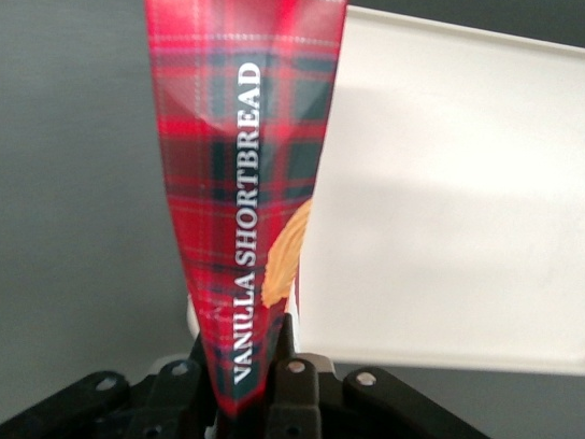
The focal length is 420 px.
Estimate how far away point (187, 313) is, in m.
0.319
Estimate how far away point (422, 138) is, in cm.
31.5
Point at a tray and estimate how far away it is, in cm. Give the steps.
Location: (459, 250)
Endpoints: (455, 367), (472, 29)
Span in pixels = sqrt((472 - 455)**2 + (367 - 29)**2) = 338 px
Real span ~ 27.7 cm
Depth = focal length * real span / span in pixels = 420 * 27.7 / 338 = 34.4 cm
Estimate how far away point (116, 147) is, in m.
0.289
